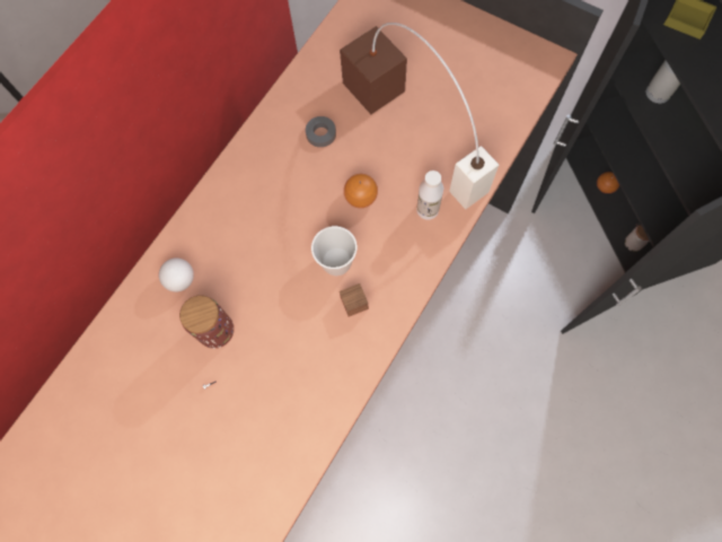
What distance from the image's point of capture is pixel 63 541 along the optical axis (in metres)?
1.130

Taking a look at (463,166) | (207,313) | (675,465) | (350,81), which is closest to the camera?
(207,313)

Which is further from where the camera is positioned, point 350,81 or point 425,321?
point 425,321

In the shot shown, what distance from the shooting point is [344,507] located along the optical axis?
195.0cm

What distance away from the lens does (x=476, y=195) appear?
1.285 meters

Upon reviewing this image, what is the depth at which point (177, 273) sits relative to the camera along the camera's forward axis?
1.221 meters

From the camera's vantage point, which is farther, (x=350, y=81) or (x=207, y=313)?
(x=350, y=81)

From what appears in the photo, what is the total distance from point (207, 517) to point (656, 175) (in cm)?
166.6

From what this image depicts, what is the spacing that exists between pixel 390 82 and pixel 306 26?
4.481 ft

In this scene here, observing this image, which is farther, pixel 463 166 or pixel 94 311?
pixel 94 311

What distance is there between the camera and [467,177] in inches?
47.62

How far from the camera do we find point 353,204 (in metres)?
1.289

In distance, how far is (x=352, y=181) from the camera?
127.6cm

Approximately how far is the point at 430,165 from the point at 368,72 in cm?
23.0

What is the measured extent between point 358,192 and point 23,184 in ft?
2.342

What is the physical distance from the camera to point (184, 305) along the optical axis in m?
1.130

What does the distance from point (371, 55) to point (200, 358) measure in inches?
27.54

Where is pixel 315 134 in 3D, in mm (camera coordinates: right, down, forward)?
(-98, -292, 1363)

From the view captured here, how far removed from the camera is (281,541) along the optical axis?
112.0cm

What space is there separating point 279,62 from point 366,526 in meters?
1.486

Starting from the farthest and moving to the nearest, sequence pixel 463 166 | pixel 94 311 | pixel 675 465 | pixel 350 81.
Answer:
1. pixel 675 465
2. pixel 94 311
3. pixel 350 81
4. pixel 463 166

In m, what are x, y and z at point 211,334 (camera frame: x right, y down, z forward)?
(-0.269, 0.115, 1.141)

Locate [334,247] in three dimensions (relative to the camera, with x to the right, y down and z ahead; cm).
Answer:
(-5.4, -4.7, 129.0)
